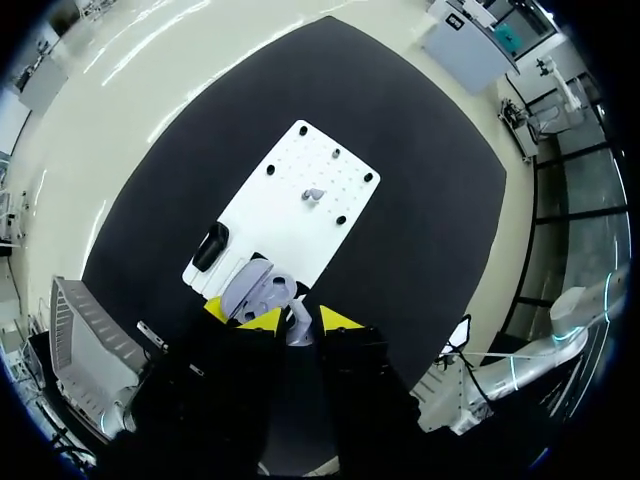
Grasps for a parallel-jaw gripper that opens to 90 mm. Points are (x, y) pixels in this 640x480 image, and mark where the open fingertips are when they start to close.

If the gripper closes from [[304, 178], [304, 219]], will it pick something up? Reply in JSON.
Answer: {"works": false, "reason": "blocked"}

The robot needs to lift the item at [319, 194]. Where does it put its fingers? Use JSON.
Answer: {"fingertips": [[311, 219], [316, 179]]}

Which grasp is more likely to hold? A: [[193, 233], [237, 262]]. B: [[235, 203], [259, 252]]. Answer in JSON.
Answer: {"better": "A", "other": "misses"}

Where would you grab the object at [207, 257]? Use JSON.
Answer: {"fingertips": [[201, 236], [228, 258]]}

